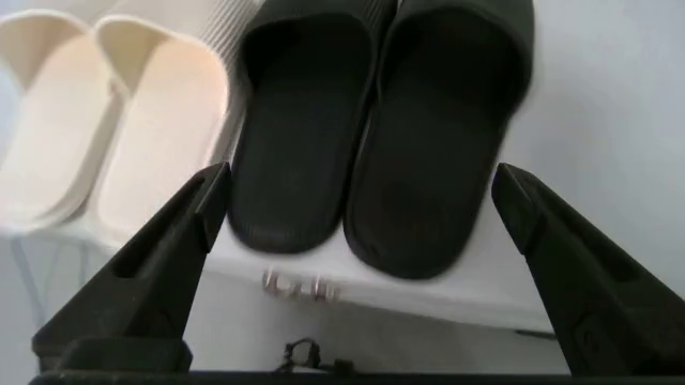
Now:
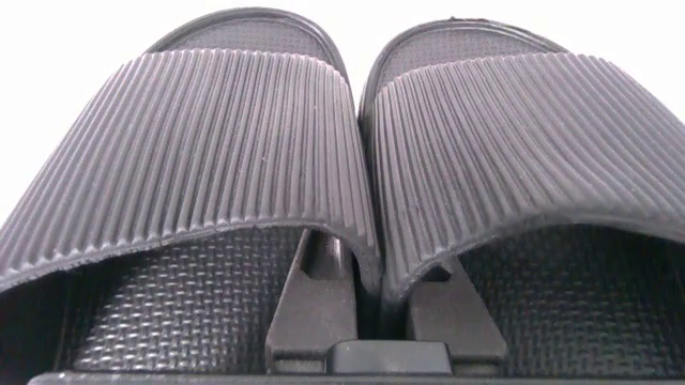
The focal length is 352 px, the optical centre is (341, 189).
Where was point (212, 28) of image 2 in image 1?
out of view
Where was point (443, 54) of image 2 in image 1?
out of view
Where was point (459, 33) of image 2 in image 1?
out of view
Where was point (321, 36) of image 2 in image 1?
out of view
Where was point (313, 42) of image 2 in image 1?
out of view
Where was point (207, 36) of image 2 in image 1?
out of view
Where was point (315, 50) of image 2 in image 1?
out of view
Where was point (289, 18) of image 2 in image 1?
out of view
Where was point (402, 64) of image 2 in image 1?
out of view
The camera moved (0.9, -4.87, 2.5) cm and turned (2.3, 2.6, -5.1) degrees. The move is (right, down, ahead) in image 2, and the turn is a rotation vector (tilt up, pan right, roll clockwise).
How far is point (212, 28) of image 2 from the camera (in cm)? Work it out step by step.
Same point in image 1: out of view, so can't triangulate
Estimated depth ≈ 13.2 cm
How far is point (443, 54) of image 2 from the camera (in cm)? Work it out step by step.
Same point in image 1: out of view, so can't triangulate
Estimated depth ≈ 13.4 cm
